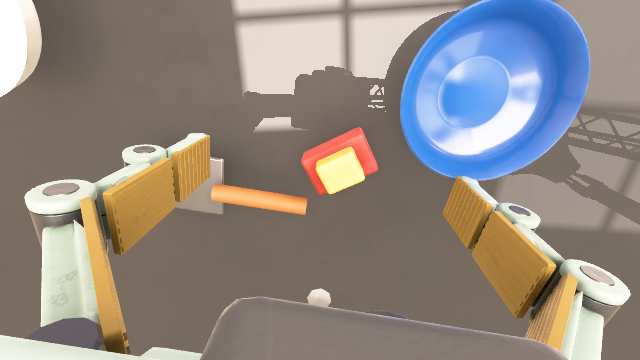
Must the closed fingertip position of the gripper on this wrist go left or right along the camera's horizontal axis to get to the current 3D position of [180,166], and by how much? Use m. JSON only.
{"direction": "left", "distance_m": 0.089}

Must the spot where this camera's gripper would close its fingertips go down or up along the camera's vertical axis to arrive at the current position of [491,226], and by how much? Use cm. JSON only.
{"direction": "down", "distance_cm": 2.9}

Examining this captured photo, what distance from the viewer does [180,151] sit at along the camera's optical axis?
0.535 ft

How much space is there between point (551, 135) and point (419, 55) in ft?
0.387

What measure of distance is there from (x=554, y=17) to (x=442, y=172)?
117 mm

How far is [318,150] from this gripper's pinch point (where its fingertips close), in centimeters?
3.5

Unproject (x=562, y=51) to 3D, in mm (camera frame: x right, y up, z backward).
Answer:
(164, 87, -189)

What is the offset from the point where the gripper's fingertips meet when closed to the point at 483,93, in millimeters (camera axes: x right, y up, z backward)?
(120, 64, -13)

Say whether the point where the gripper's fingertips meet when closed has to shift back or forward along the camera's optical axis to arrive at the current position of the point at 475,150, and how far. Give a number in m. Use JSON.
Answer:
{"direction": "forward", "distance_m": 0.027}

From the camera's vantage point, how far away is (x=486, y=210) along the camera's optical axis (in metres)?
0.162

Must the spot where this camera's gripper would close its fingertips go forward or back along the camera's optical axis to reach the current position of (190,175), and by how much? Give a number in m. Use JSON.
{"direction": "back", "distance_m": 0.028}

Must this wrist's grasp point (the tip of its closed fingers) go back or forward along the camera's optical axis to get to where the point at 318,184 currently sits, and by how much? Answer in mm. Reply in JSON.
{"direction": "forward", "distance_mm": 33}

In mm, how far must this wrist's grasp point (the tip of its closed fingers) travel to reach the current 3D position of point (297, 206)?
62

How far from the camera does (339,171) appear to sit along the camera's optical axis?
0.213m

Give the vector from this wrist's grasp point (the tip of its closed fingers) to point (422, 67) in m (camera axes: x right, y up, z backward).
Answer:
(0.068, 0.079, -0.001)

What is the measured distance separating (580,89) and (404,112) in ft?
0.384

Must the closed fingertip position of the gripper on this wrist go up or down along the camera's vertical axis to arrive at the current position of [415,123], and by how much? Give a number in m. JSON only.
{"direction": "up", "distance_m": 0.042}

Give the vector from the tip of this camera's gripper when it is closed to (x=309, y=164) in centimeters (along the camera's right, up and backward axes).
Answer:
(-1.6, 0.9, -2.5)

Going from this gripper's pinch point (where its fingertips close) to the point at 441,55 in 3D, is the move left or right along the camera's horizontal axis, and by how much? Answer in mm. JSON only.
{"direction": "right", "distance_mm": 81}

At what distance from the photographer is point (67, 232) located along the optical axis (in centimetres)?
10.2
